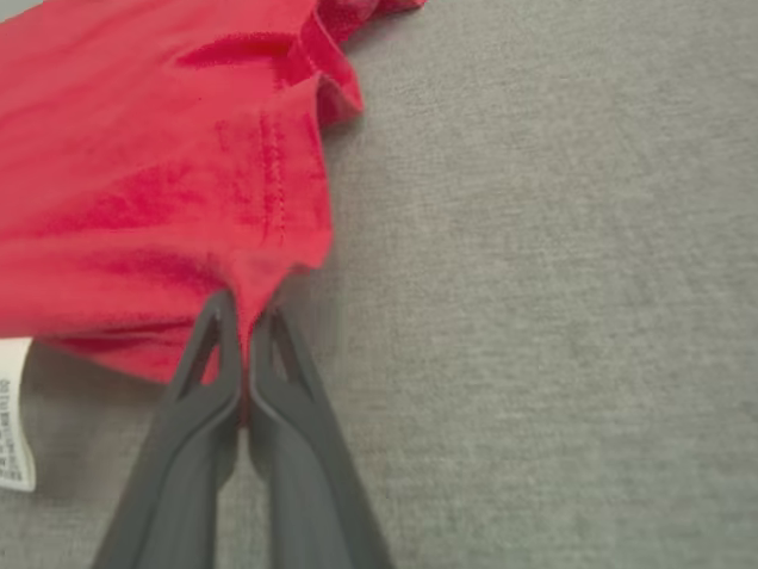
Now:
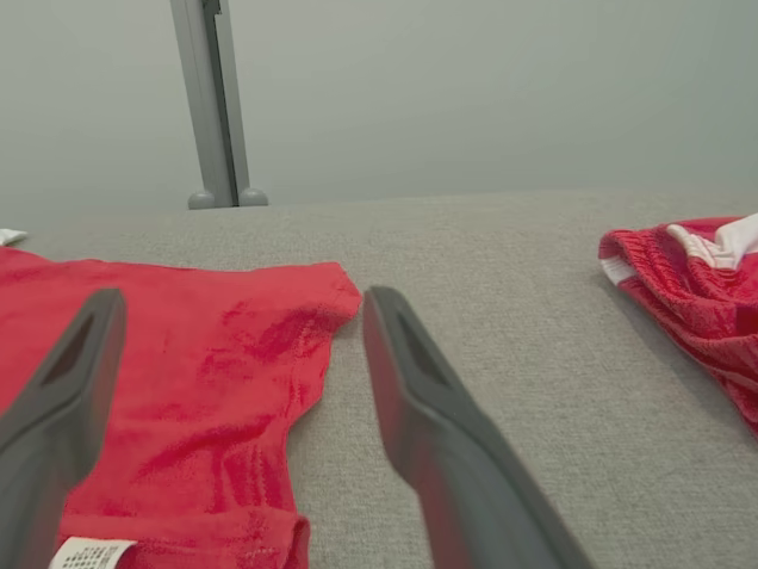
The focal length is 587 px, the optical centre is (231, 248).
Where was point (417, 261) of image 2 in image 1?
out of view
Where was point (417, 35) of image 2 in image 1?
out of view
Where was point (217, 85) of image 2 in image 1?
out of view
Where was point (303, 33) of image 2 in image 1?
out of view
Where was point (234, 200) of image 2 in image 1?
hidden
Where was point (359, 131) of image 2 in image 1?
out of view
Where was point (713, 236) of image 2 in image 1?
out of view
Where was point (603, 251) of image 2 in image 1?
out of view
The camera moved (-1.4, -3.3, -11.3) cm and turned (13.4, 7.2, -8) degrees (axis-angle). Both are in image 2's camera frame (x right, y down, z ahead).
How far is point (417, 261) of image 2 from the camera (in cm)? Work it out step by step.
Same point in image 1: out of view, so can't triangulate
Estimated depth ≈ 36.8 cm
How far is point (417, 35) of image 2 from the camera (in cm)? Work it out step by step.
Same point in image 1: out of view, so can't triangulate
Estimated depth ≈ 68.4 cm
